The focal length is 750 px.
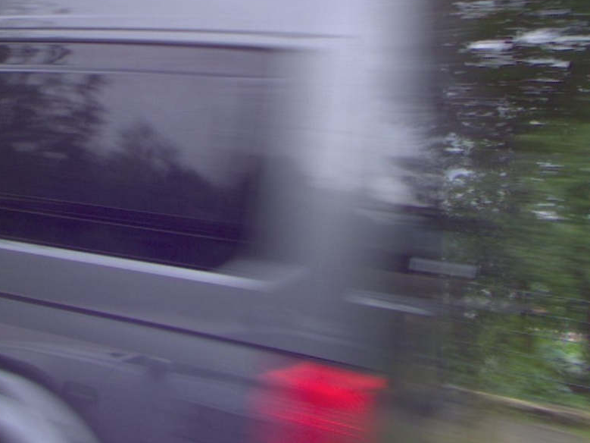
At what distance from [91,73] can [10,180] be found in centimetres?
45

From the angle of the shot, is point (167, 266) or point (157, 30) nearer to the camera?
point (167, 266)

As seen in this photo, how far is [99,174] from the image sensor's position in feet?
7.28

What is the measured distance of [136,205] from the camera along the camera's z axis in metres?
2.15

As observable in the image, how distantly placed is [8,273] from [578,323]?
10.4m

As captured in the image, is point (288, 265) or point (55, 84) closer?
point (288, 265)

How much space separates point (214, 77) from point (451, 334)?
59.1 inches

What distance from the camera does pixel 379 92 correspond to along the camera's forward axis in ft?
7.24

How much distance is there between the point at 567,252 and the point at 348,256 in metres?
8.54

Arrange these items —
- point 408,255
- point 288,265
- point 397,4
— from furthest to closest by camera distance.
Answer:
point 408,255, point 397,4, point 288,265

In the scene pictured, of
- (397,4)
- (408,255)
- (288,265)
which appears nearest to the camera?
(288,265)

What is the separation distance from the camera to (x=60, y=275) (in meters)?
2.28

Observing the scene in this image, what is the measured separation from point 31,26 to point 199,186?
95cm

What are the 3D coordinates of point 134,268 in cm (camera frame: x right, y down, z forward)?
(-49, 14, 222)

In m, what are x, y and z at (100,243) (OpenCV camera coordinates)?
(-0.60, 0.06, 2.23)

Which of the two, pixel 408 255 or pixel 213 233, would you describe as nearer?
pixel 213 233

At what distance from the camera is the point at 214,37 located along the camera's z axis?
2.34m

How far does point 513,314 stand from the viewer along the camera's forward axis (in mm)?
2872

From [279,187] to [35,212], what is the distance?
869 millimetres

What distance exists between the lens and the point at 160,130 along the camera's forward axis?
87.3 inches

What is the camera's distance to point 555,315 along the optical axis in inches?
469

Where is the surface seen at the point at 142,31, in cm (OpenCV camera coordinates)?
(-50, -60, 240)

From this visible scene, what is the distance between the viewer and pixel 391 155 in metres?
2.16
